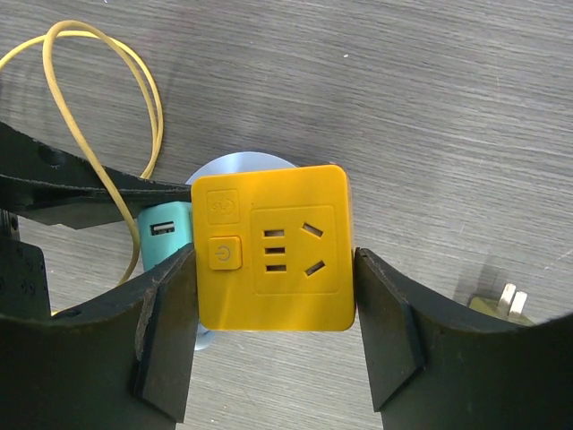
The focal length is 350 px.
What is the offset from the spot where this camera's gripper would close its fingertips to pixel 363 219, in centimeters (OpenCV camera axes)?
(5.1, -1.5, 7.4)

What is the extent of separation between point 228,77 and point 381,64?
94 mm

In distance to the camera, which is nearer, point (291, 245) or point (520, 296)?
point (291, 245)

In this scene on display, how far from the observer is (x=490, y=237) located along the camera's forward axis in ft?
0.714

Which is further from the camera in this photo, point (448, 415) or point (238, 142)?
point (238, 142)

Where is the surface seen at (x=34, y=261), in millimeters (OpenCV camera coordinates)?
(-114, 21, 156)

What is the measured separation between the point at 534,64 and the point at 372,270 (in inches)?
6.98

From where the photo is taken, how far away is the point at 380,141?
0.215 meters

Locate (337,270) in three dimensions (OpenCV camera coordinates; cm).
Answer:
(1.7, 1.9, 12.2)

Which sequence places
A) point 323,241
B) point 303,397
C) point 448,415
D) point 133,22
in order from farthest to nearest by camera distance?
1. point 303,397
2. point 133,22
3. point 323,241
4. point 448,415

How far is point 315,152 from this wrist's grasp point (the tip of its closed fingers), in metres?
0.092

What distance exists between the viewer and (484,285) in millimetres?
222

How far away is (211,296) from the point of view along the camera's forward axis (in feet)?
0.431

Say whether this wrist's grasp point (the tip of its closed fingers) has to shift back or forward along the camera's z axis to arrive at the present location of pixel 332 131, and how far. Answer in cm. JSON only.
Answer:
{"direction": "forward", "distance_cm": 6.7}

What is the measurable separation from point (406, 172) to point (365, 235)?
4.7 cm

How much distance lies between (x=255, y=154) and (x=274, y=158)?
0.012m

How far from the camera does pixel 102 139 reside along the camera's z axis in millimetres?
230

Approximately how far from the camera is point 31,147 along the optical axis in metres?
0.116

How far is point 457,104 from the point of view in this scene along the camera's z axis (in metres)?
0.208

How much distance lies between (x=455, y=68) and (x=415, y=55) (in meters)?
0.024

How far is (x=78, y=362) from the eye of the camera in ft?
0.186

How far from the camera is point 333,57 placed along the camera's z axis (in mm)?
210

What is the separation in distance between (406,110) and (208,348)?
0.205 meters

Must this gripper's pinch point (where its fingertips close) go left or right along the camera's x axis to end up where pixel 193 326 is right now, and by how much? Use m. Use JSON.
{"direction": "left", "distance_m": 0.030}

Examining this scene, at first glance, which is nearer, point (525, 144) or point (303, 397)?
point (525, 144)

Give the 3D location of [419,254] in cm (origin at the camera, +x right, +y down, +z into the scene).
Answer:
(8.4, 2.6, 22.3)

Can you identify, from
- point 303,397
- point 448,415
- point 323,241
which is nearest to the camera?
point 448,415
